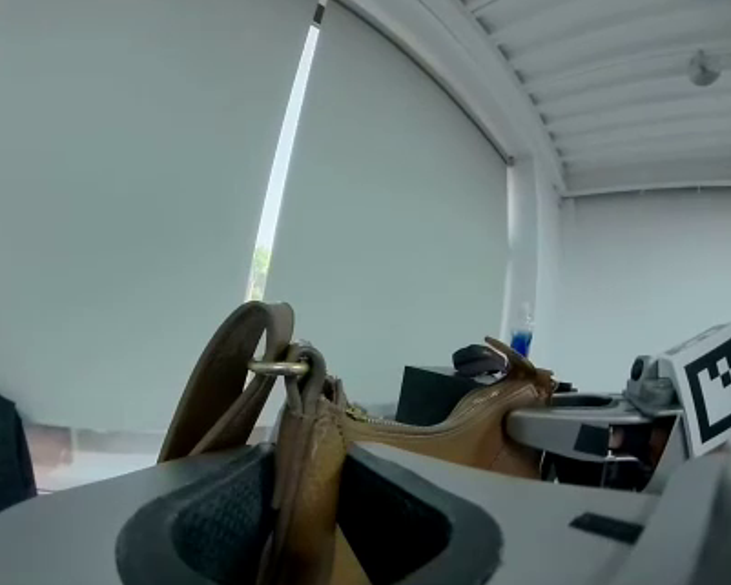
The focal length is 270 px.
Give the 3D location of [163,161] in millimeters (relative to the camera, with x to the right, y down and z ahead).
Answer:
(-505, -353, 552)

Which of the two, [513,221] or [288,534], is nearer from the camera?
[288,534]

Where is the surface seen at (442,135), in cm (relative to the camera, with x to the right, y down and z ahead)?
(44.6, -85.7, 143.2)

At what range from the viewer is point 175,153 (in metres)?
0.57

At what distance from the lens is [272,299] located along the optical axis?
763mm

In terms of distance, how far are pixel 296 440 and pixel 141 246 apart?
69.7 cm

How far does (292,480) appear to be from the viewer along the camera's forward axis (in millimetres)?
85

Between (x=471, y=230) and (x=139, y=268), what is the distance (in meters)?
1.60

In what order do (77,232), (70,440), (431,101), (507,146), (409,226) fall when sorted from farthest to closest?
1. (507,146)
2. (431,101)
3. (409,226)
4. (70,440)
5. (77,232)

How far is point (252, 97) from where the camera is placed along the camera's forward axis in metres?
0.71

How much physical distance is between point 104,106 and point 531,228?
2453 millimetres

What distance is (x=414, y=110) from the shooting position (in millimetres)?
1270

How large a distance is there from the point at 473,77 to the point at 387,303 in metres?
1.55

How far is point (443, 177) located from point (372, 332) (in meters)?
0.92

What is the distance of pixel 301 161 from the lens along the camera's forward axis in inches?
32.69

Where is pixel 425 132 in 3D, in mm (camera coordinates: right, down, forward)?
(330, -811, 1321)

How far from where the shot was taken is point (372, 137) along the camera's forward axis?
105.5cm

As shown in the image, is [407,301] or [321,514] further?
[407,301]

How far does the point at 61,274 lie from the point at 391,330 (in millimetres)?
1084

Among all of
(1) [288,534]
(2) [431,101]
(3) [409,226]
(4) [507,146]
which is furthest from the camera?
(4) [507,146]

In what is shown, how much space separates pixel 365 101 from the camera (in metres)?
1.04

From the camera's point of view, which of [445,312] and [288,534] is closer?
[288,534]

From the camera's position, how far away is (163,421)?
56.4cm
